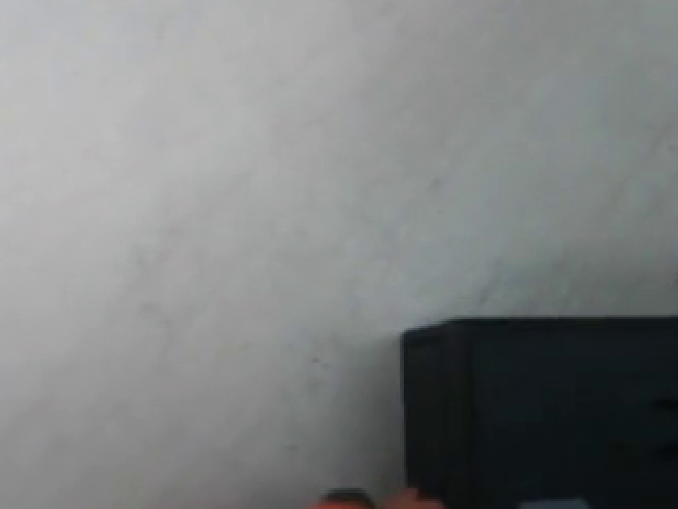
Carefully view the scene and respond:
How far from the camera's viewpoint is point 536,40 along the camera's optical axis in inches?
6.11

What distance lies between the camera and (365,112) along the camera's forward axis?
0.481 ft

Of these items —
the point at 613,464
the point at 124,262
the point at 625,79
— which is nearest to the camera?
the point at 613,464

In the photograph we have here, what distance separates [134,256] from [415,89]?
47 mm

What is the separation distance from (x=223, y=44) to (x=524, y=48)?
46mm

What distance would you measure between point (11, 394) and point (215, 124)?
45 mm

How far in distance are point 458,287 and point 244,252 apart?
31mm

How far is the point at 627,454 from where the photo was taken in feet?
0.38

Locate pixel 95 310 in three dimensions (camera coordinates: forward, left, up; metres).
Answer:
(0.133, 0.032, -0.007)

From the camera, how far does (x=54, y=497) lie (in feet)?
0.42

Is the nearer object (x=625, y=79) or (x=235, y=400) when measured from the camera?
(x=235, y=400)

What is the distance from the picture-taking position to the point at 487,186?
0.15 meters

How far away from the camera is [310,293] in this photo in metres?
0.14

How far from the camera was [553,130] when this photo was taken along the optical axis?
153 mm

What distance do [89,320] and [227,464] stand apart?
26 millimetres

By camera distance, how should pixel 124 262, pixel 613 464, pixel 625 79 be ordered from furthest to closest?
pixel 625 79, pixel 124 262, pixel 613 464

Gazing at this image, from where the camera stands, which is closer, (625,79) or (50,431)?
(50,431)

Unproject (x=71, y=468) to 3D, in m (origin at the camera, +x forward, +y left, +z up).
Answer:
(0.129, 0.034, -0.027)

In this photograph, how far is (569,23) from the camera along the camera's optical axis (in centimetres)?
15.7

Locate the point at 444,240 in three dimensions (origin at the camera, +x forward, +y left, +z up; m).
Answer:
(0.146, -0.015, 0.002)

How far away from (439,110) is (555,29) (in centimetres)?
2.4

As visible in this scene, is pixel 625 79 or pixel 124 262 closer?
pixel 124 262

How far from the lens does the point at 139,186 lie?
0.449ft
